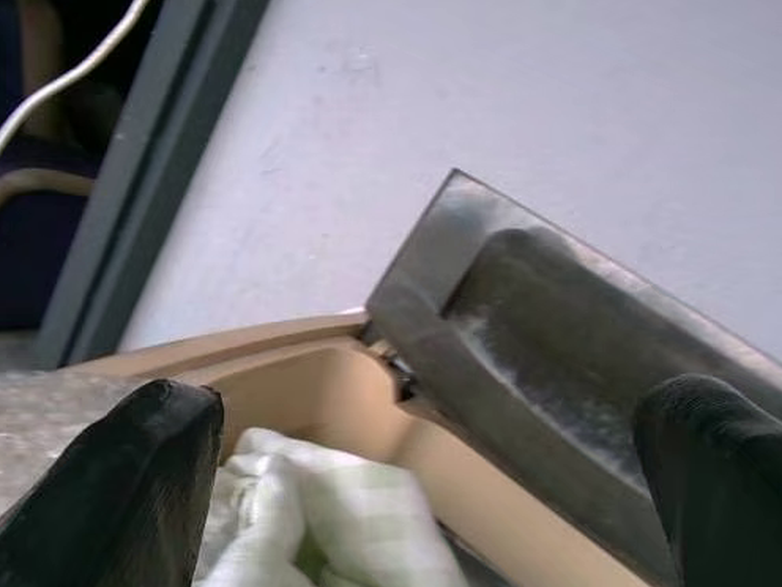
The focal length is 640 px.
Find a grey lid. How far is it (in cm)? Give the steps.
Pixel: (533, 341)
Opposite edges: (556, 511), (686, 306)
Apparent size = √((686 - 556)² + (511 - 306)²) = 243 px
True size ≈ 17.1 cm
Depth = focal length × true size / apparent size = 640 × 17.1 / 243 = 45.0 cm
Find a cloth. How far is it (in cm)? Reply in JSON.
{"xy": [330, 568], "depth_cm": 24.5}
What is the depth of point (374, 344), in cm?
49.5
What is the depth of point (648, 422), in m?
0.100
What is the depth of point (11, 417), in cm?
23.3
